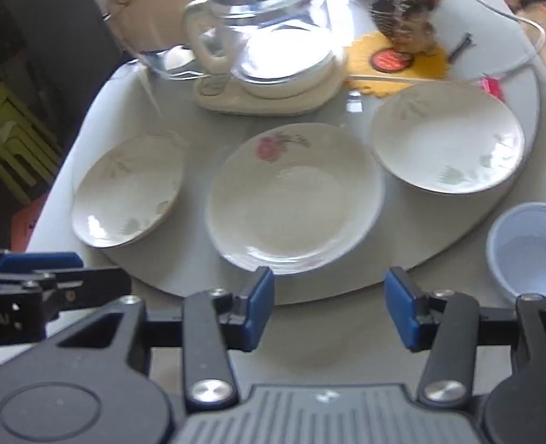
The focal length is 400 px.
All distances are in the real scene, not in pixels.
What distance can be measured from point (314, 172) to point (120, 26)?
0.444 m

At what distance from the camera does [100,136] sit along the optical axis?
66.2 centimetres

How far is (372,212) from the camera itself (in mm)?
397

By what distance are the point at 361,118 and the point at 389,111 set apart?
0.174 ft

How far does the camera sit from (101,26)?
136.0cm

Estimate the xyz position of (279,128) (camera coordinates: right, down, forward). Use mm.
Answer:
(7, -116, 490)

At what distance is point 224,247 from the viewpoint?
42.7 cm

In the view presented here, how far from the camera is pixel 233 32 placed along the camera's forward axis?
1.681 feet

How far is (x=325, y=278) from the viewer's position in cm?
41.0

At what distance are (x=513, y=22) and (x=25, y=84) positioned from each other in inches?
95.75

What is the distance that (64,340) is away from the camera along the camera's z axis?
0.247 ft

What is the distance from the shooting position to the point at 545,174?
41.1 centimetres

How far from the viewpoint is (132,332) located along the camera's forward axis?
8.0cm

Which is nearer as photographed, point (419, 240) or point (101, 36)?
point (419, 240)

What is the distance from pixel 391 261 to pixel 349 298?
0.193 ft

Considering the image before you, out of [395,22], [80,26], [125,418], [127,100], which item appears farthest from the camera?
[80,26]

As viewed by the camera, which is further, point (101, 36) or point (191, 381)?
point (101, 36)

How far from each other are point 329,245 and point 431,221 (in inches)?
4.51

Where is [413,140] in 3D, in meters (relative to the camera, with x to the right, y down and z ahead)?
(0.172, -0.099, 0.462)

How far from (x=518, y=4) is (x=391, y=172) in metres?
1.390

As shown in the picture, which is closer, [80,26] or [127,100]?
[127,100]

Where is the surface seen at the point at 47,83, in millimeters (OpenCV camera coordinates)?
(-1207, -676, 1760)

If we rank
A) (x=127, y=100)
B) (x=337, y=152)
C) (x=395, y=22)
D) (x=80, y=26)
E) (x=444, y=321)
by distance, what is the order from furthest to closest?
(x=80, y=26), (x=127, y=100), (x=395, y=22), (x=337, y=152), (x=444, y=321)
